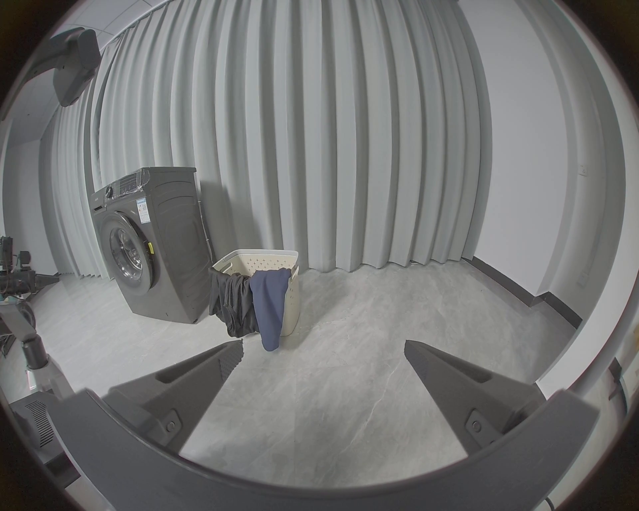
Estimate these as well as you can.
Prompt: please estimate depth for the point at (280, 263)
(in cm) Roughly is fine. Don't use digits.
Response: eighty-eight centimetres

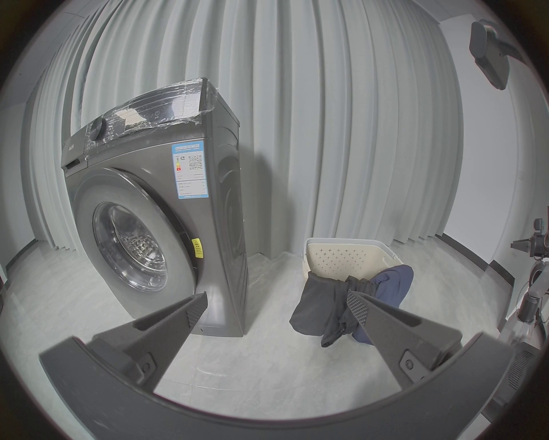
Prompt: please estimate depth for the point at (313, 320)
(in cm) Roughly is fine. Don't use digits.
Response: forty centimetres

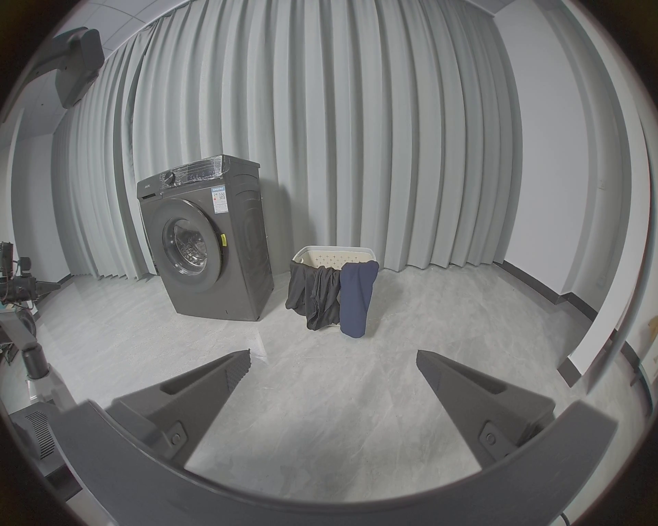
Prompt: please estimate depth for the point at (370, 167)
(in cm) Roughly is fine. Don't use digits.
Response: one hundred twelve centimetres

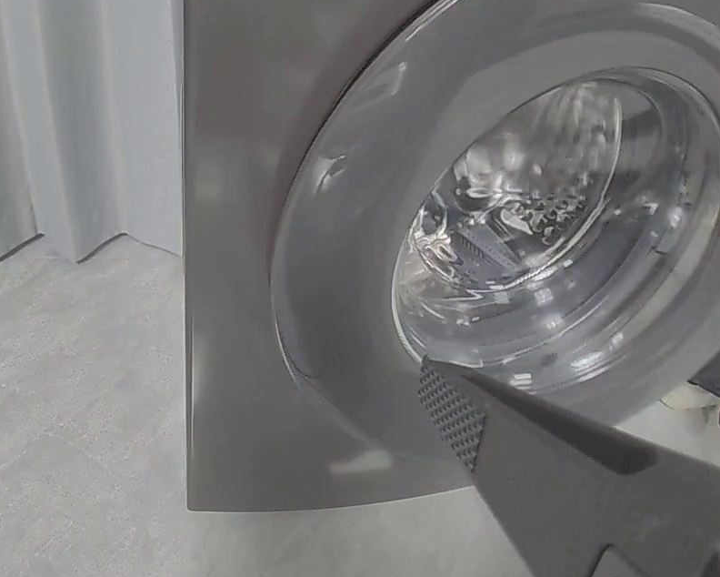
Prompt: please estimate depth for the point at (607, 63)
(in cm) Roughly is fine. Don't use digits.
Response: thirty centimetres

